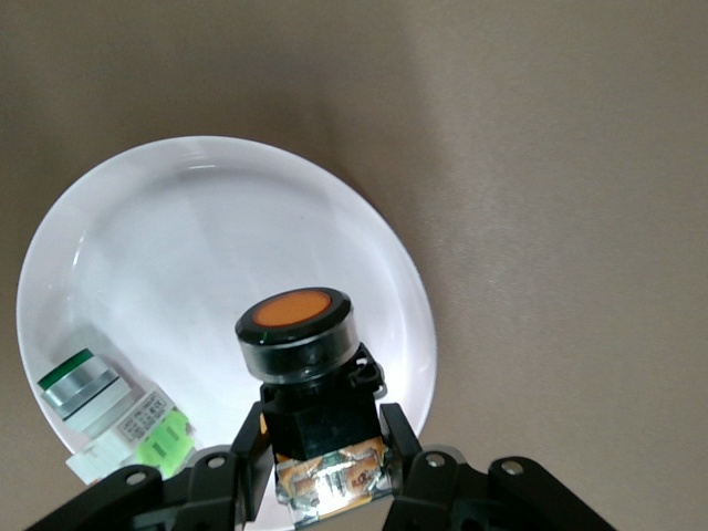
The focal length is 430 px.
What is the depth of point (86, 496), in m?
0.101
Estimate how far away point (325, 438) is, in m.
0.124
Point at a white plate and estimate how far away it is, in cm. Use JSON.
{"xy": [188, 229], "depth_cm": 18.9}
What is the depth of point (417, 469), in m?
0.110
